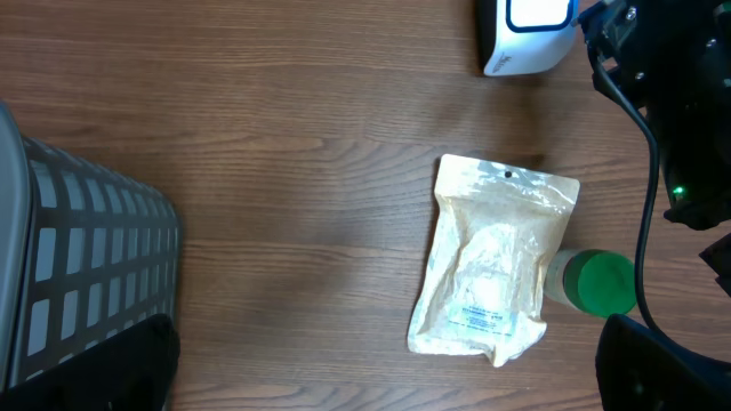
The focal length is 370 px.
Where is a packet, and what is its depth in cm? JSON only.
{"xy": [506, 203], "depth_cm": 41.9}
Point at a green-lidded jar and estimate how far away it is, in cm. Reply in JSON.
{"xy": [589, 274], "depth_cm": 36.0}
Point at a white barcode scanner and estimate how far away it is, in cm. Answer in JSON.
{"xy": [527, 32], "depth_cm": 38.5}
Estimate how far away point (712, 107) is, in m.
0.234
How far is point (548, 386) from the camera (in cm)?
43.9
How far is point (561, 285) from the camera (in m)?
0.390
